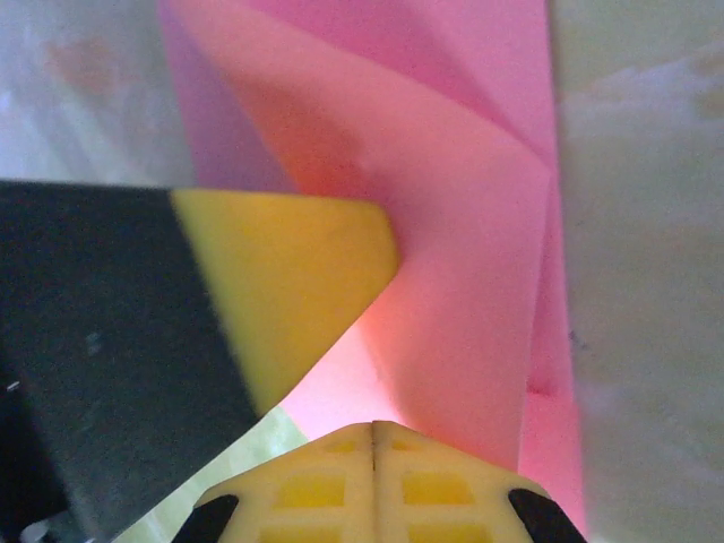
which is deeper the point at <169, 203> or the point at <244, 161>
the point at <244, 161>
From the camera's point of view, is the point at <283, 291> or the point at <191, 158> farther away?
the point at <191, 158>
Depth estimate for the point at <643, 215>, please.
6.5 centimetres
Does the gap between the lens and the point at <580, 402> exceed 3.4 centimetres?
yes
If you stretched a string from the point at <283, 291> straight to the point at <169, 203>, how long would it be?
2.0 centimetres
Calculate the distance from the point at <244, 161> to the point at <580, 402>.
9.4 centimetres
